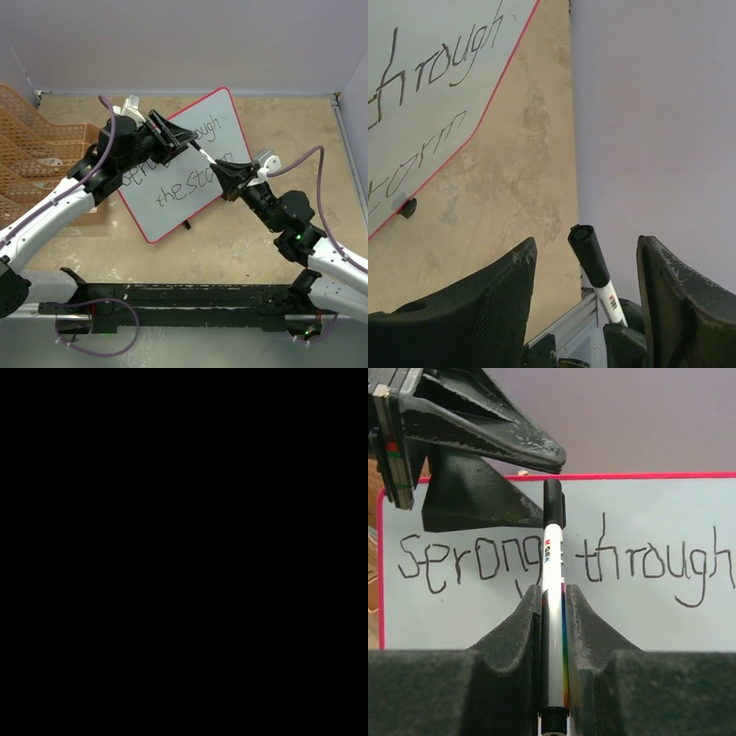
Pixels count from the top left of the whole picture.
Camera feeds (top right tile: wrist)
1. Can you measure the marker @ (591, 258) to pixel (712, 44)?
A) 40 cm
B) 66 cm
B
2. Tell me how far into the scene pixel (631, 26) sits, measured from the camera.
A) 137 cm
B) 73 cm
B
3. the depth at the marker @ (591, 258)?
A) 9 cm
B) 6 cm
C) 4 cm
D) 15 cm
D
4. Does pixel (519, 132) lie farther from the camera than pixel (376, 290)?
A) No
B) Yes
B
5. Judging by depth only, is pixel (494, 103) nearer to the viewer than pixel (712, 44)?
A) No
B) Yes
B
6. Pixel (549, 245): less than 200 cm from camera?
A) Yes
B) No
A
7. How far back from the lens is pixel (686, 339)?
A) 6 cm
B) 2 cm
C) 4 cm
A
